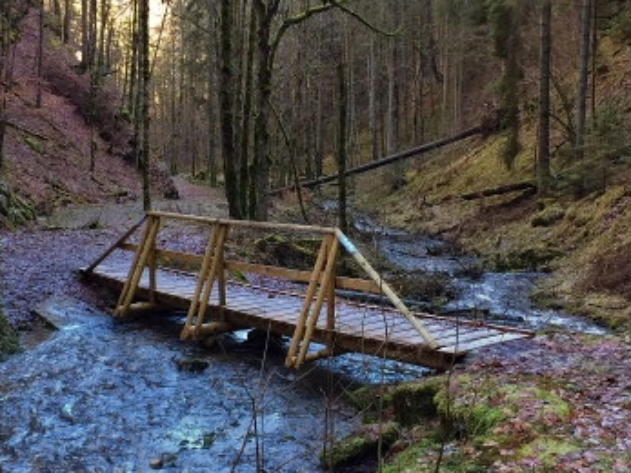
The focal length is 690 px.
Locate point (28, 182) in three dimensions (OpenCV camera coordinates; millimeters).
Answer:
(-8948, -1669, 20482)

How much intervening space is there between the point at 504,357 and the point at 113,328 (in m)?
6.03

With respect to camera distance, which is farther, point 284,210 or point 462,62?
point 462,62

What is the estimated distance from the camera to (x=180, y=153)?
68.9m

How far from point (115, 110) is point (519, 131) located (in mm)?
18188

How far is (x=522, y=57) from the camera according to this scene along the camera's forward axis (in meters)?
25.4

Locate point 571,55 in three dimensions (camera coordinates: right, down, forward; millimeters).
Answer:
(9919, -7084, 27982)

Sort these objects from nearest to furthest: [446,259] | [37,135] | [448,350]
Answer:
[448,350]
[446,259]
[37,135]

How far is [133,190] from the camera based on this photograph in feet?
91.7

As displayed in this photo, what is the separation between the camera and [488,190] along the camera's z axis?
23089 mm

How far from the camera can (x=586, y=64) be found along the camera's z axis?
19362 mm

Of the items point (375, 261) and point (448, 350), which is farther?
point (375, 261)

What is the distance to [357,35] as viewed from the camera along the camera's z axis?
37.5 meters

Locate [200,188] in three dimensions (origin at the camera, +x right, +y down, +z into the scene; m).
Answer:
(-6.34, -2.66, 37.26)

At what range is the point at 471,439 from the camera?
17.0ft

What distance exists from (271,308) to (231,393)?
223cm

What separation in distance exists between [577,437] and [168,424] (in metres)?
3.78

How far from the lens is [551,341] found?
25.7 ft

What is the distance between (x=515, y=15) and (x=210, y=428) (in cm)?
2196

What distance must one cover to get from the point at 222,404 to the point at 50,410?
183 cm

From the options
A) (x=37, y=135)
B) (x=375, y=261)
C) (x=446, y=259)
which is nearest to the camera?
(x=375, y=261)

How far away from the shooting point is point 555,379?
6.39 meters

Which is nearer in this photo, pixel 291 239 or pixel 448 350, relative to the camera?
pixel 448 350
